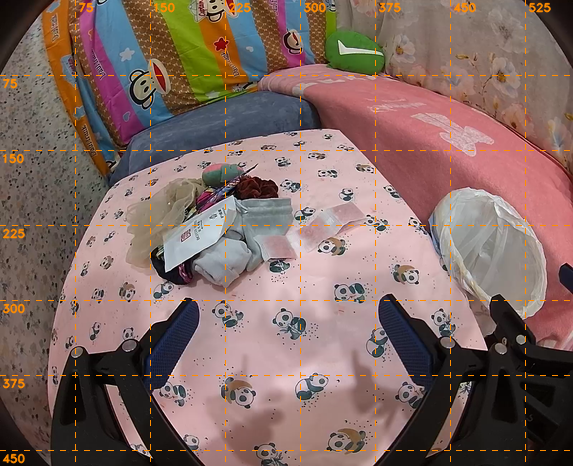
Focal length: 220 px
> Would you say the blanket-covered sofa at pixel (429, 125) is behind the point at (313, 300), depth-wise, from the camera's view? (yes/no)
yes
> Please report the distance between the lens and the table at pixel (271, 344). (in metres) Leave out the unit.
0.205
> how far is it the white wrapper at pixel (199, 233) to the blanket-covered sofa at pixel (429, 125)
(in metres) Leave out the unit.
0.576
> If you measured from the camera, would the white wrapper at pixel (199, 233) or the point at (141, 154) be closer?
white wrapper at pixel (199, 233)
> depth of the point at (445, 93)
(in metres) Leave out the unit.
0.725
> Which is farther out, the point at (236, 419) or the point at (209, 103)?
point at (209, 103)
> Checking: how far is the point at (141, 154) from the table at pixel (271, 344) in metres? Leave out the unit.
0.721
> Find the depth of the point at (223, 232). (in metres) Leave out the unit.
0.244
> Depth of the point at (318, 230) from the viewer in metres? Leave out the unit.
0.286
